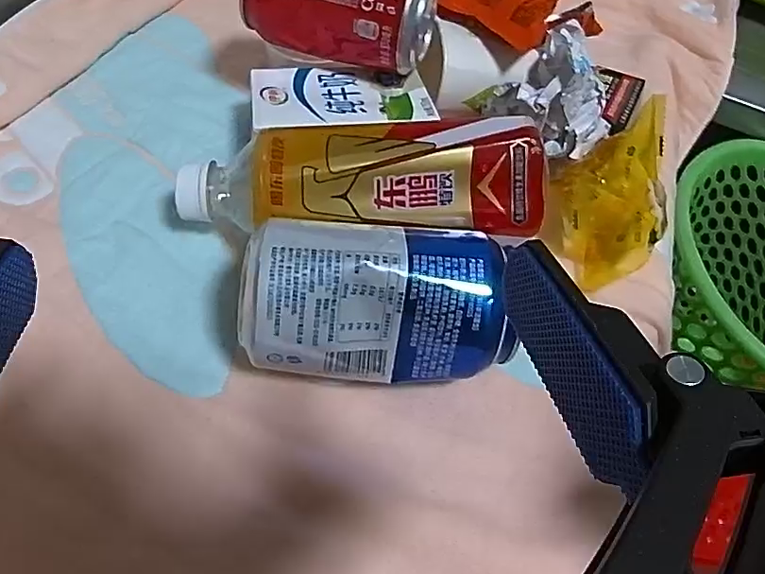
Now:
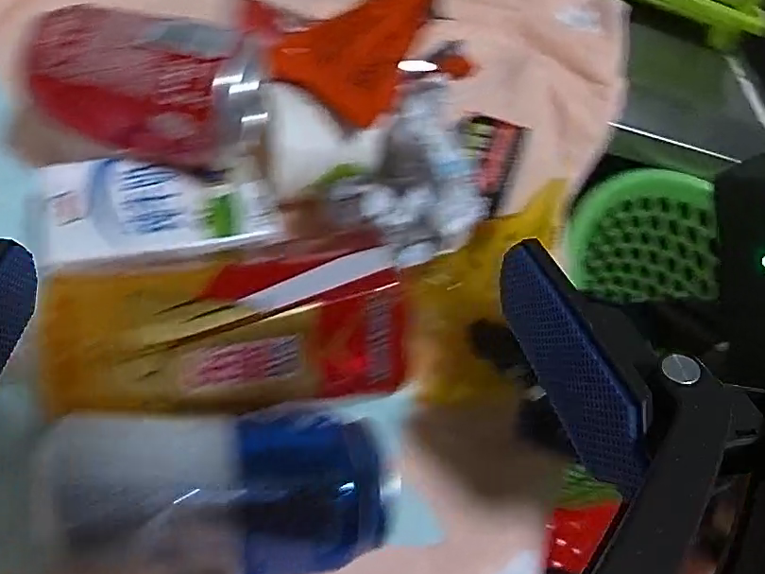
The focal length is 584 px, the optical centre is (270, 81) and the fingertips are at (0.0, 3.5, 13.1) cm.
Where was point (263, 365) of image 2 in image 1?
[427, 193]
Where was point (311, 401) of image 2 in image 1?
[463, 229]
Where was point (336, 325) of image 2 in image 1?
[485, 165]
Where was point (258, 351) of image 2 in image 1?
[423, 181]
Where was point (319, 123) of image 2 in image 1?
[478, 51]
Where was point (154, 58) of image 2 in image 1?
out of view
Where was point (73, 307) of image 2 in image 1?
[281, 148]
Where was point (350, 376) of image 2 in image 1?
[497, 209]
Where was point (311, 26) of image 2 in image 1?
out of view
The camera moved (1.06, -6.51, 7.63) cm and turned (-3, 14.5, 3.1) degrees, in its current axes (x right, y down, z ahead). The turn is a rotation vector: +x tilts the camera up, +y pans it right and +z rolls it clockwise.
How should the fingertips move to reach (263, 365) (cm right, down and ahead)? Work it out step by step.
In image 1: (427, 193)
Lens distortion: too large to triangulate
Depth ≈ 18.8 cm
Right of the camera ≈ -0.2 cm
Down from the camera ≈ 10.0 cm
From the fingertips = (right, down, depth) - fingertips = (-0.2, 10.0, 18.8) - (0.0, 3.5, 13.1) = (-0.2, 6.5, 5.7) cm
Would closing now pinch that exact spot? no
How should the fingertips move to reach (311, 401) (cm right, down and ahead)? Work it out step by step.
In image 1: (463, 229)
Lens distortion: too large to triangulate
Depth ≈ 19.0 cm
Right of the camera ≈ 1.5 cm
Down from the camera ≈ 11.7 cm
From the fingertips = (right, down, depth) - fingertips = (1.5, 11.7, 19.0) - (0.0, 3.5, 13.1) = (1.5, 8.2, 5.9) cm
Would closing now pinch that exact spot? no
